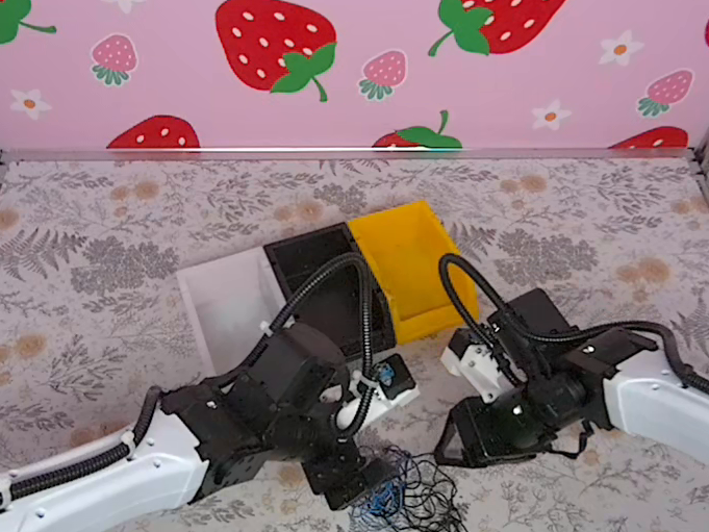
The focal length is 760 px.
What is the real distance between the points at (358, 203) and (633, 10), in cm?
48.2
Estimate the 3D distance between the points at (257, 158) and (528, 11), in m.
0.465
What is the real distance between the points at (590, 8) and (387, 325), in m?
0.543
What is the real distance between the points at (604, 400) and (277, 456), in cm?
28.5
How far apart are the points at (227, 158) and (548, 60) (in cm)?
51.9
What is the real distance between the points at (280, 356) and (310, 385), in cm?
3.9
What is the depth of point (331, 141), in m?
1.258
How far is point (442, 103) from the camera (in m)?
1.204
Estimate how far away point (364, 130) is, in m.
1.244
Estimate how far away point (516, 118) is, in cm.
123.0
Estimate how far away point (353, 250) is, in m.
1.022
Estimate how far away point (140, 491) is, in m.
0.530
